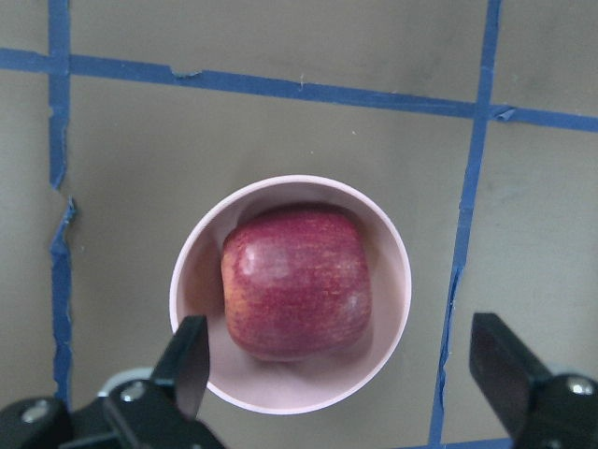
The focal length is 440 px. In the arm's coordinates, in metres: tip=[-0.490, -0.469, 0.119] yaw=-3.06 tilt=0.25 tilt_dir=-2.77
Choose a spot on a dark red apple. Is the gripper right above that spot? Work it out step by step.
Dark red apple: at (295, 276)
Where the gripper would land: (311, 295)
Offset right in the picture: about -0.006 m
Offset up in the picture: about 0.010 m
Picture right, in the arm's axes = (cos(yaw), sin(yaw)) = (cos(-3.06), sin(-3.06)) = (-0.997, -0.082)
Picture up, in the arm's axes = (-sin(yaw), cos(yaw)) = (0.082, -0.997)
Move = offset right * picture right + offset up * picture up = -0.006 * (-0.997, -0.082) + 0.010 * (0.082, -0.997) = (0.007, -0.009) m
New position = tip + move = (-0.490, -0.469) + (0.007, -0.009) = (-0.483, -0.478) m
Distance to move = sqrt(0.007^2 + (-0.009)^2) = 0.011 m
Lined up (within 0.02 m)? 0.011 < 0.02, so yes
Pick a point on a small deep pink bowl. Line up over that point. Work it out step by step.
Small deep pink bowl: at (306, 385)
Where the gripper would land: (311, 295)
Offset right in the picture: about 0.003 m
Offset up in the picture: about -0.059 m
Picture right, in the arm's axes = (cos(yaw), sin(yaw)) = (cos(-3.06), sin(-3.06)) = (-0.997, -0.082)
Picture up, in the arm's axes = (-sin(yaw), cos(yaw)) = (0.082, -0.997)
Move = offset right * picture right + offset up * picture up = 0.003 * (-0.997, -0.082) + (-0.059) * (0.082, -0.997) = (-0.008, 0.059) m
New position = tip + move = (-0.490, -0.469) + (-0.008, 0.059) = (-0.498, -0.410) m
Distance to move = sqrt((-0.008)^2 + 0.059^2) = 0.060 m
Lined up before moving (within 0.02 m)? 0.060 >= 0.02, so no
